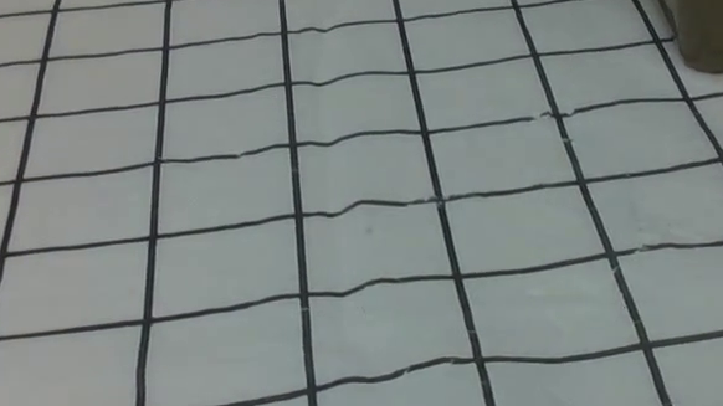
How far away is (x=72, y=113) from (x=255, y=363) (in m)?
0.156

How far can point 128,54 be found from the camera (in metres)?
0.462

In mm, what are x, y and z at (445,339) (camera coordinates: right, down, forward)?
(24, 39, 321)

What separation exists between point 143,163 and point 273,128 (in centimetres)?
4.8

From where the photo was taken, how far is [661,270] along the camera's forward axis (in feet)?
1.099

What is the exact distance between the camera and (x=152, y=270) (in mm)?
358

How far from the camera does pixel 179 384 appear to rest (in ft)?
1.043

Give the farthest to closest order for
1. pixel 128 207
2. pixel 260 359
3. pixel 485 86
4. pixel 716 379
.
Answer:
pixel 485 86, pixel 128 207, pixel 260 359, pixel 716 379

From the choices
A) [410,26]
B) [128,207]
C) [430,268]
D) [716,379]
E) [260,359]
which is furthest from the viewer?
[410,26]

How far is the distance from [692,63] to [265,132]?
6.30 inches

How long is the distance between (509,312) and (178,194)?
0.127m

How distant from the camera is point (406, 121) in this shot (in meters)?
0.409

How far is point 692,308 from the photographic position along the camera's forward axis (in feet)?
1.052

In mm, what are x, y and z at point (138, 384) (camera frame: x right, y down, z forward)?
(-63, 52, 319)

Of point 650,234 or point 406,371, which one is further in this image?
point 650,234

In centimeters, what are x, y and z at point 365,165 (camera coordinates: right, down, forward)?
(0.2, -1.3, 39.1)

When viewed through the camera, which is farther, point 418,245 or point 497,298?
point 418,245

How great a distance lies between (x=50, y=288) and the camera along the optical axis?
0.355m

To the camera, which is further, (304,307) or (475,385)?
(304,307)

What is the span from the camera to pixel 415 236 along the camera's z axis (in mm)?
359

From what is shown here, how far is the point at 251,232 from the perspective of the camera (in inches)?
14.47

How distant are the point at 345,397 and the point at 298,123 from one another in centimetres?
13.6

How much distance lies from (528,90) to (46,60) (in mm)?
193
